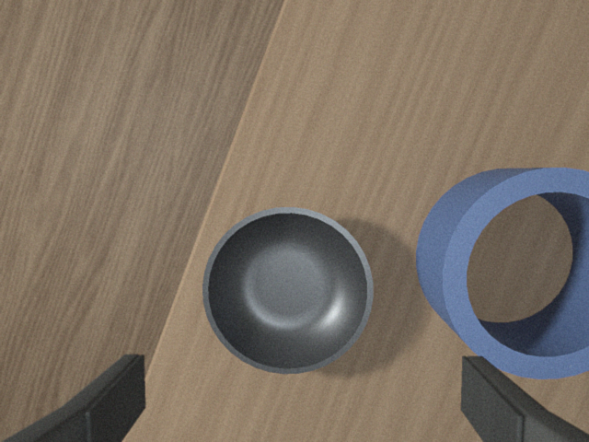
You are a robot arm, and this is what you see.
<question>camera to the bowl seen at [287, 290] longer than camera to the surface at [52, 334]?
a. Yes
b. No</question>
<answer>b. No</answer>
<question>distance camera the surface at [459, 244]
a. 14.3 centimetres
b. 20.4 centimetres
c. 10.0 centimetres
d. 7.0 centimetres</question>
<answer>b. 20.4 centimetres</answer>
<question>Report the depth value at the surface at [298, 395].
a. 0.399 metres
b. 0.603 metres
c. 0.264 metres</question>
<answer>c. 0.264 metres</answer>
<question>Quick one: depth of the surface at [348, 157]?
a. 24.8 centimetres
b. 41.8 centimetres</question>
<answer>a. 24.8 centimetres</answer>
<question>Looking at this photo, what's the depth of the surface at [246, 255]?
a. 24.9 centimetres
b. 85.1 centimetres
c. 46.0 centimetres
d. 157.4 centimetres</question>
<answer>a. 24.9 centimetres</answer>
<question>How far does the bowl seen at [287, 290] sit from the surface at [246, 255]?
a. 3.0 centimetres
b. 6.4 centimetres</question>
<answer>a. 3.0 centimetres</answer>
